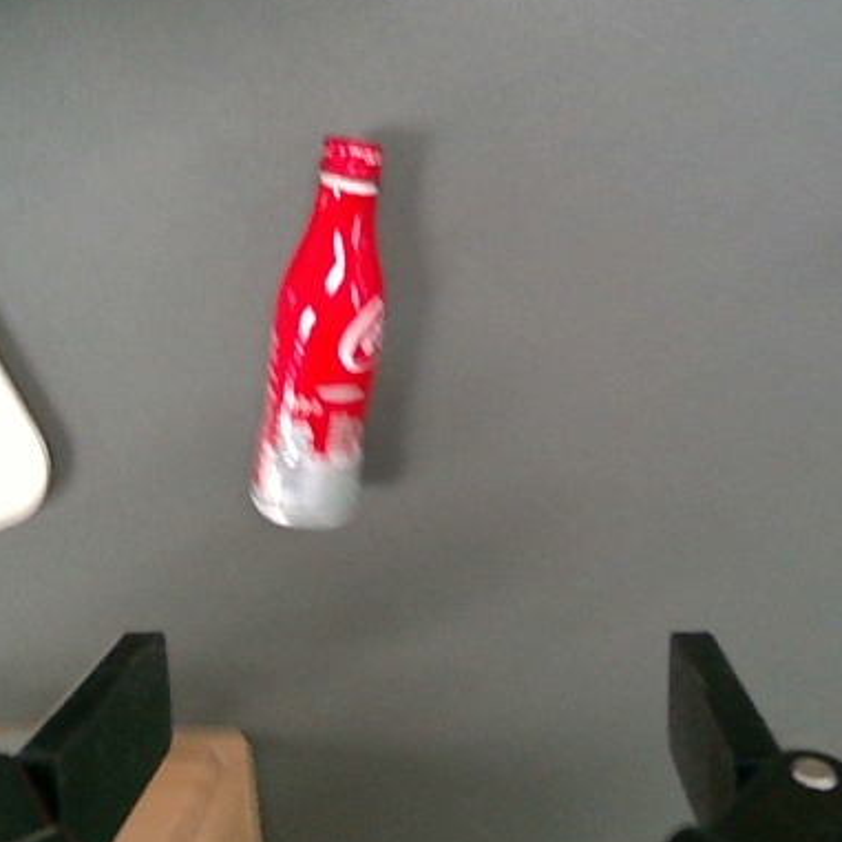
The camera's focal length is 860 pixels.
(1) So how long's the bottle? I need it in inches.
Solution: 7.4
(2) How far is the bottle from me, looking through this camera? I need it in inches.
Solution: 15.3
(3) Is the breadth of the bottle smaller than 3.3 inches? (yes/no)
Solution: Yes.
